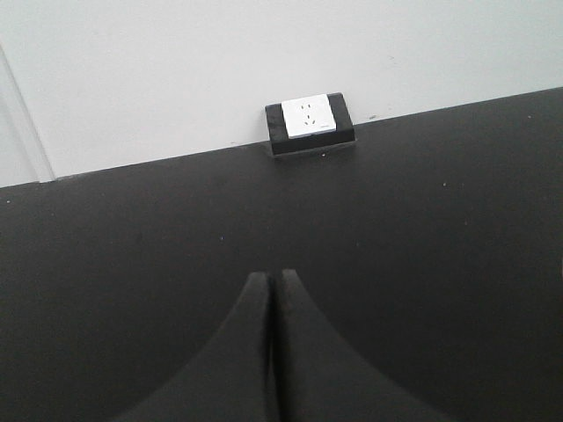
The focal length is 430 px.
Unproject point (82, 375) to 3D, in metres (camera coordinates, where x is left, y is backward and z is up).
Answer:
(0.161, -0.373, -0.158)

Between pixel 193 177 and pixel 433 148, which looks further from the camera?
pixel 193 177

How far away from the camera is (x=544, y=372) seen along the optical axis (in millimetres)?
303

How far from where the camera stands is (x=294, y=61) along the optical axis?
2.584 feet

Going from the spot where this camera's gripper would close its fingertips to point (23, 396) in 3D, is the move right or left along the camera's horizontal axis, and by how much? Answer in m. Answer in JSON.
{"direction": "left", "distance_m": 0.206}

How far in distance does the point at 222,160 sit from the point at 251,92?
14.0 cm

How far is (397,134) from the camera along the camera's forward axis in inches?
29.78

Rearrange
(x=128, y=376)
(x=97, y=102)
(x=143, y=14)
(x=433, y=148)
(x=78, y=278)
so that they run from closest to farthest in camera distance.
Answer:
(x=128, y=376) < (x=78, y=278) < (x=433, y=148) < (x=143, y=14) < (x=97, y=102)

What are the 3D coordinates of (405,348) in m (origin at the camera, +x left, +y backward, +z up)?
(-0.106, -0.342, -0.124)

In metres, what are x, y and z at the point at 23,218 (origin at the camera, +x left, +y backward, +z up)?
(0.394, -0.695, -0.044)

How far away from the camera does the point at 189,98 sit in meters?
0.80

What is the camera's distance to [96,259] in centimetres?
54.4

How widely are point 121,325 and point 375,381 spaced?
40.2cm

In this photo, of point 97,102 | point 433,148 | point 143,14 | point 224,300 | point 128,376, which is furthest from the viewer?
point 97,102

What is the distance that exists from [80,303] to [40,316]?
40mm

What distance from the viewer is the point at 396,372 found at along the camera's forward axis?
1.064 feet

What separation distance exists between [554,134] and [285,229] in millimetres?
443

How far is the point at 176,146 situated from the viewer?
841 mm

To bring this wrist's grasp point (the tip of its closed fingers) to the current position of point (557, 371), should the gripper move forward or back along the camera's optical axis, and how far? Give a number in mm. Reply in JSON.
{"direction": "forward", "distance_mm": 182}

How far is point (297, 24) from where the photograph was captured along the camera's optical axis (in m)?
0.76

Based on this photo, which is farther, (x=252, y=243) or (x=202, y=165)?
(x=202, y=165)

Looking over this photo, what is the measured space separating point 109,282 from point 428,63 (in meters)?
0.66

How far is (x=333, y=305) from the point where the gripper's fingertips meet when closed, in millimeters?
294

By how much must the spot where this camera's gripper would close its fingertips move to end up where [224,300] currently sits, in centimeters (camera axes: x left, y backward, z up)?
(4.7, -31.1, -7.9)

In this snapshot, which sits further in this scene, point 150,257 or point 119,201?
point 119,201

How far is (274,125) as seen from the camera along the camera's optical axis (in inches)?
30.69

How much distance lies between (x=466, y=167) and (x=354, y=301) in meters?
0.31
